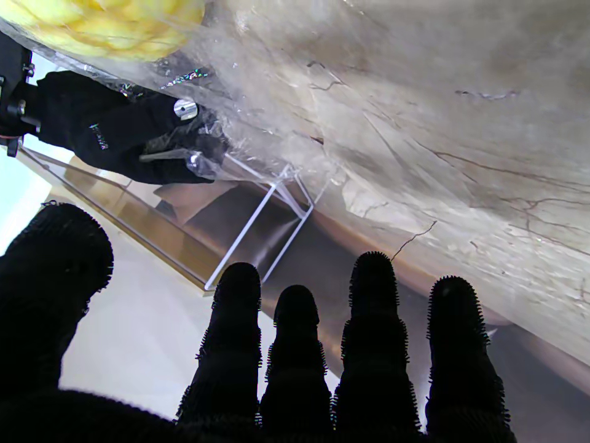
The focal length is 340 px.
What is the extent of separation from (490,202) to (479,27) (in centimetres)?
10.4

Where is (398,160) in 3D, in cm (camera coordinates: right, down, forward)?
(5.7, -3.3, 18.3)

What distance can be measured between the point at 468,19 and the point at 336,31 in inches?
1.92

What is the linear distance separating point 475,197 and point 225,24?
14.9cm

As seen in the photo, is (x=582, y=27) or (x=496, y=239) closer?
(x=582, y=27)

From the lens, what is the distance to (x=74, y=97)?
239 mm

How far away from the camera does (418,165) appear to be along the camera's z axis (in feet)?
0.568

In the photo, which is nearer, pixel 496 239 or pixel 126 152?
pixel 496 239

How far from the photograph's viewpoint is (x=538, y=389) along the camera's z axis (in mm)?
419

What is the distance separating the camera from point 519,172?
0.127 metres

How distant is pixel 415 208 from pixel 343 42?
141 mm

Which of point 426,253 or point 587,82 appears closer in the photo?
point 587,82

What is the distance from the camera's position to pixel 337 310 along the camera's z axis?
1.848 ft

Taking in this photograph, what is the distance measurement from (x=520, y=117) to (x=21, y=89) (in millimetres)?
289

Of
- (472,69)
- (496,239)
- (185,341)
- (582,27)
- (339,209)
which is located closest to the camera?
(582,27)

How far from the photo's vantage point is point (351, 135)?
19.4 cm

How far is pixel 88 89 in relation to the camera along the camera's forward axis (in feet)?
0.801

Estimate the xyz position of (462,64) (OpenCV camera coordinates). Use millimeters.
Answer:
(48, -45, 97)

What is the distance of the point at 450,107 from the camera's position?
0.385 feet

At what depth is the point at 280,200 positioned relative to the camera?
0.703 meters

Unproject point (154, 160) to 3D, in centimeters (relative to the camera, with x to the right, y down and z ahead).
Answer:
(-10.8, -4.6, 26.2)

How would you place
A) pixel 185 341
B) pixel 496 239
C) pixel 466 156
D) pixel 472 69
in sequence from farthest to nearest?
pixel 185 341 > pixel 496 239 > pixel 466 156 > pixel 472 69

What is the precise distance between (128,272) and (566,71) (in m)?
0.887
